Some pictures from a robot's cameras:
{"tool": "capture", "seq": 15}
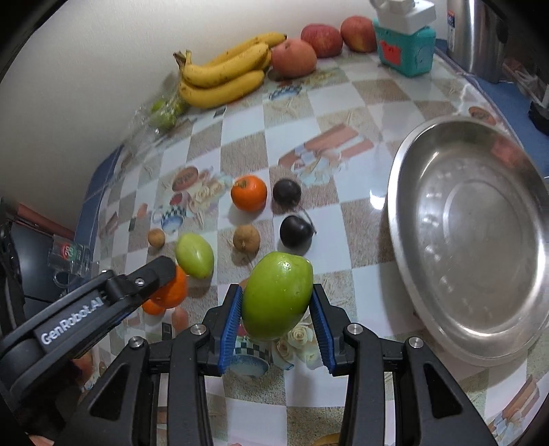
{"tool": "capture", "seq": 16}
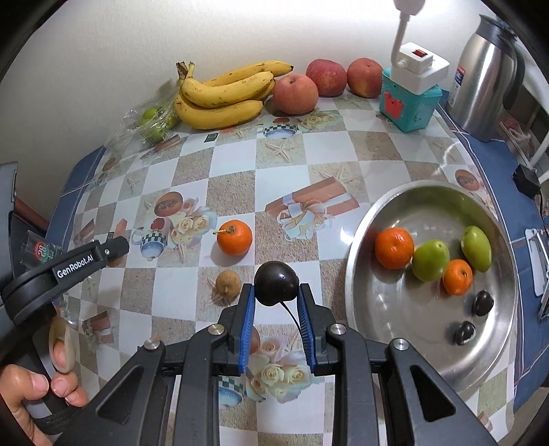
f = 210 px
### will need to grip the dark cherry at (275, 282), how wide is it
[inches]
My estimate is 1.0in.

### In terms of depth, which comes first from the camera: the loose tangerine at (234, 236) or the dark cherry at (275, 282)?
That would be the dark cherry.

